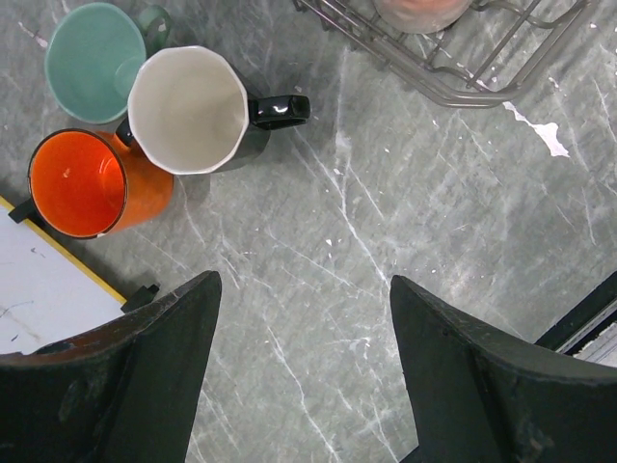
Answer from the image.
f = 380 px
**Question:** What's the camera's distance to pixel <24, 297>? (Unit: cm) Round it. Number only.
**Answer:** 36

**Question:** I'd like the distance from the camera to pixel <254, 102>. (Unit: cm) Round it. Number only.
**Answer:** 25

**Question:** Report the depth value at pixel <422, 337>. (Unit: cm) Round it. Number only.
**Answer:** 12

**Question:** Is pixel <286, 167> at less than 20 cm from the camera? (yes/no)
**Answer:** no

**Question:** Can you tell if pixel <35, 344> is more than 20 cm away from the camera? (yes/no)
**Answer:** yes

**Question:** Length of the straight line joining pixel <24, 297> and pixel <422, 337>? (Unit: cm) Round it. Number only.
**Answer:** 40

